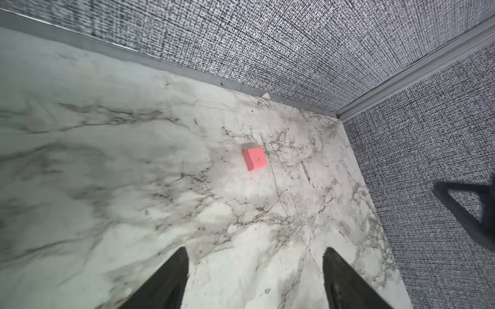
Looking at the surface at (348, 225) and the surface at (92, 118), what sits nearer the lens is the surface at (92, 118).
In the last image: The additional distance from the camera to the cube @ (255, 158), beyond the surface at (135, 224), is 10.0 centimeters.
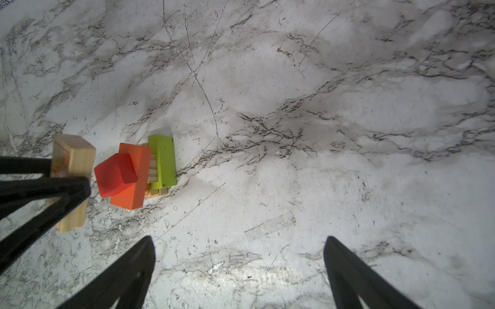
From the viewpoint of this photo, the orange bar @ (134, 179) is 16.8 centimeters away.
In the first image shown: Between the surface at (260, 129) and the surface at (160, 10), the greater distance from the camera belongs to the surface at (260, 129).
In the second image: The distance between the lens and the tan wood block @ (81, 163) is 11.9 centimeters.
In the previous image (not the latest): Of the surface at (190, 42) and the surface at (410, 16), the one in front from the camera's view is the surface at (190, 42).
